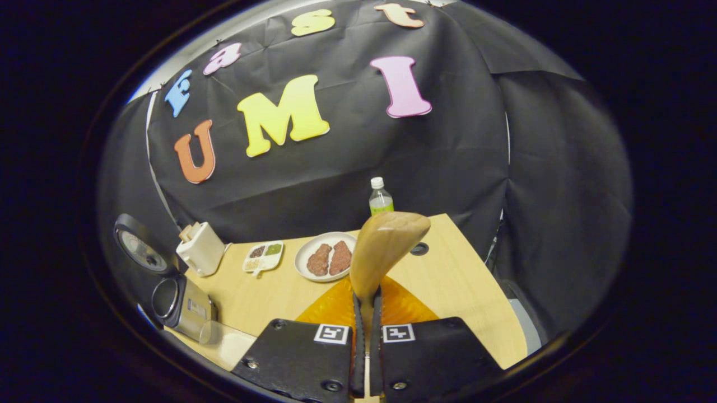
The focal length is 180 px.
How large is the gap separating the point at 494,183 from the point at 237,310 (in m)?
1.082

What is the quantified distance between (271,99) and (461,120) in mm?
733

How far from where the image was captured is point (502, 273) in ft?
2.311

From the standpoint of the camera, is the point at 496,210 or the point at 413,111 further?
the point at 496,210

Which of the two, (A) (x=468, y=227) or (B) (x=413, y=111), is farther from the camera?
(A) (x=468, y=227)

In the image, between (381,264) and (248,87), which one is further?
(248,87)

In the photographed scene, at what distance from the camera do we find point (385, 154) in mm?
606

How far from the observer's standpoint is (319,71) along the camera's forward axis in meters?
0.477

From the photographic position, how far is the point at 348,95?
52.0 centimetres

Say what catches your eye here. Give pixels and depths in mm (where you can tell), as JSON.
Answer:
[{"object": "cooker", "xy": [179, 302]}, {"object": "small sectioned dish", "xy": [263, 254], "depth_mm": 542}, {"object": "wooden spoon", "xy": [387, 246], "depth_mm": 86}, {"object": "white chopstick holder", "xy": [200, 248]}, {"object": "wooden table", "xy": [448, 280], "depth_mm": 338}, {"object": "green bottle", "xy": [380, 199], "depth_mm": 440}]

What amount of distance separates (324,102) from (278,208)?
500mm

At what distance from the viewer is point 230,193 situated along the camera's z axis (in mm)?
640

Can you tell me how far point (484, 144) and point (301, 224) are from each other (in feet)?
2.785

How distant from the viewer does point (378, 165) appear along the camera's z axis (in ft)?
2.051

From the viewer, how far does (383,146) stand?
1.943 ft

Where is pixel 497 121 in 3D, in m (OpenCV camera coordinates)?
(0.564, -0.393, 0.495)

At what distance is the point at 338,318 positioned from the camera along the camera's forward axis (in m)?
0.079

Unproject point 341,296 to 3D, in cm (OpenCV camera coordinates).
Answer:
(-1.2, 6.9, 10.4)
